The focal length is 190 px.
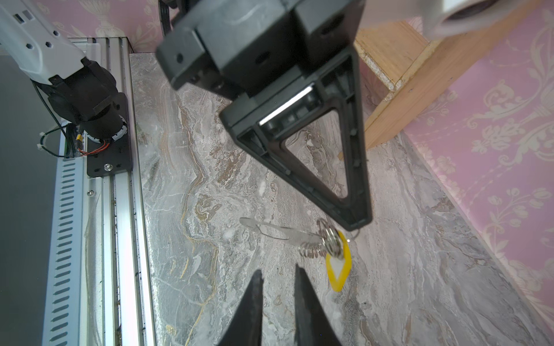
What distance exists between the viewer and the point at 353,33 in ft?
0.231

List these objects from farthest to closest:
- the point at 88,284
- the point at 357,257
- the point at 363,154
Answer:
1. the point at 357,257
2. the point at 88,284
3. the point at 363,154

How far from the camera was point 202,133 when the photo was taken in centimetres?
46.2

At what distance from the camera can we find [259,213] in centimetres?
40.2

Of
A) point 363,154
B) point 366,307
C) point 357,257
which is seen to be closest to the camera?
point 363,154

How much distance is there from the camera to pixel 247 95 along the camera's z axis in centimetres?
8.8

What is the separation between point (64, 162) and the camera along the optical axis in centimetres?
37.0

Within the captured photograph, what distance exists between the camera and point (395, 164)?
54.0 centimetres

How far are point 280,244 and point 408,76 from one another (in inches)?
13.76

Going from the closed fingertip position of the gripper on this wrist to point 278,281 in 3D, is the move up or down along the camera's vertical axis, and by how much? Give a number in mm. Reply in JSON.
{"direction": "down", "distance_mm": 141}

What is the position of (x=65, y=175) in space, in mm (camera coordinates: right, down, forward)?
(-397, 12, 361)

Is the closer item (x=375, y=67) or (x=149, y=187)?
(x=375, y=67)

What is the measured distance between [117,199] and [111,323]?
0.185 metres

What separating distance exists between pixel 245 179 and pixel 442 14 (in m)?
0.384

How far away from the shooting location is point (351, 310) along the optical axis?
355mm

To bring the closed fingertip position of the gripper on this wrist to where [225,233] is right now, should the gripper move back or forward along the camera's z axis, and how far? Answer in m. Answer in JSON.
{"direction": "forward", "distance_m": 0.277}

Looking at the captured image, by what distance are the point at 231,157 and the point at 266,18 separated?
1.331 feet

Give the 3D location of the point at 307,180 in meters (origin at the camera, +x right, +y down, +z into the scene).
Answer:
(0.015, 0.006, 0.103)

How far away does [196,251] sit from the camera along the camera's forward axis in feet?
1.143

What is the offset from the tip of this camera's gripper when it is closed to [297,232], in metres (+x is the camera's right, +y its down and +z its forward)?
(0.040, 0.073, 0.304)

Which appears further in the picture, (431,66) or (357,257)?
(357,257)

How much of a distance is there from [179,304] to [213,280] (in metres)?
0.058

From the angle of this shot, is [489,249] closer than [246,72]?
No

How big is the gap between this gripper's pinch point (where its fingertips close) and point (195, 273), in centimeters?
30.1

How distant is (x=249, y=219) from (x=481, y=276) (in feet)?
1.756

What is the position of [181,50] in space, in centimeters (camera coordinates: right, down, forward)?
(-3.1, -3.5, 6.2)

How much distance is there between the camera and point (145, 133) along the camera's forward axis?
43.2cm
